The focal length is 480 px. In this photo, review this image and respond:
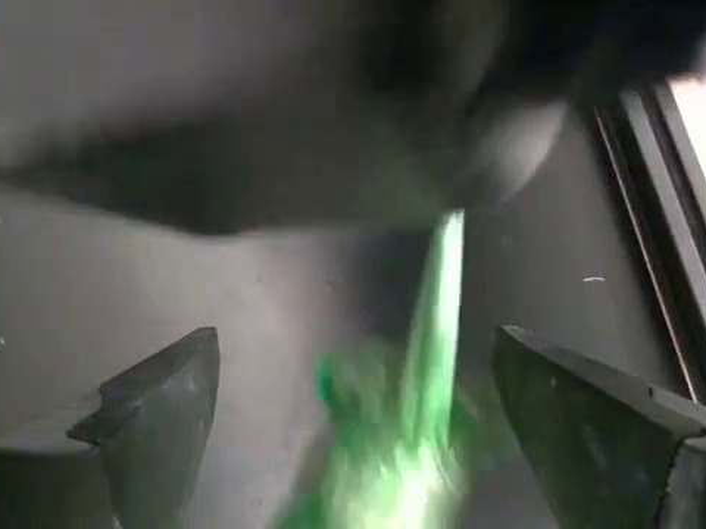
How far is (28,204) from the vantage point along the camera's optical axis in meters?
0.22

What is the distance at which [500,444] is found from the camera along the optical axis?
189mm

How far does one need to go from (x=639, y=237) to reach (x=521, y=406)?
139 millimetres

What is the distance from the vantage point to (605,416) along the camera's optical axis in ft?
0.24

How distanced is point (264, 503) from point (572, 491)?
0.14 m

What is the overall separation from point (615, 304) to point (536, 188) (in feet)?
0.18

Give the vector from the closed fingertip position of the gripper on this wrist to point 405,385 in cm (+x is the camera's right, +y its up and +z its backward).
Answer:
(1.8, -3.0, -8.3)

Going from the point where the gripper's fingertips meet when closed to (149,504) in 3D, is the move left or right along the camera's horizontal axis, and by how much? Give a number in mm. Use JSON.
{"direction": "left", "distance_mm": 33}

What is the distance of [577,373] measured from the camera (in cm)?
8.2

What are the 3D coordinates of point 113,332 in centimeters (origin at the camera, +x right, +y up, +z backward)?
(-10.6, -3.0, -20.4)

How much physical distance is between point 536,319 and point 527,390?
0.11 m

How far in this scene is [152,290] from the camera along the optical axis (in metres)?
0.21

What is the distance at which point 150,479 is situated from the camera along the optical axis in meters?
0.07

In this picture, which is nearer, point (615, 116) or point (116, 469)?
point (116, 469)

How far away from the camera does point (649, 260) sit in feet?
0.65

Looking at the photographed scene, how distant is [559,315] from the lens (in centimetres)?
19.7

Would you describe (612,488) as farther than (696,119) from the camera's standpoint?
No

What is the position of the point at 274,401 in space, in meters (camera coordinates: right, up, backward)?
(-0.033, -0.057, -0.196)

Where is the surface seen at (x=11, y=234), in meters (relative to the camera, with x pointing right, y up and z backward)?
(-0.163, 0.014, -0.216)

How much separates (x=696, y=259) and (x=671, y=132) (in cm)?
5.2

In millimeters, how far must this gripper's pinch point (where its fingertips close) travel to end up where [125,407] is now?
57

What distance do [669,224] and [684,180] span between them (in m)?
0.02

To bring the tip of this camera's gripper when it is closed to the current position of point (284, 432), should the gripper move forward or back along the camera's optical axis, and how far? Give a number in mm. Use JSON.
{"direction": "forward", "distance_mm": 84}

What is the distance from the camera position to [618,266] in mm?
200

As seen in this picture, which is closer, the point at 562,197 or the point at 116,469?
the point at 116,469
